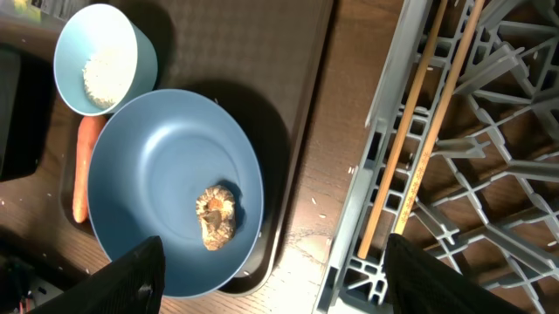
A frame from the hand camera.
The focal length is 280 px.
<question>Pushed sideways the short way to the frame's border, which border does the light-blue cup hit, left or right?</question>
<answer>left</answer>
<question>Looking through the wrist camera, on which side of the gripper would you not find the light-blue cup: right or left?</question>
<answer>right</answer>
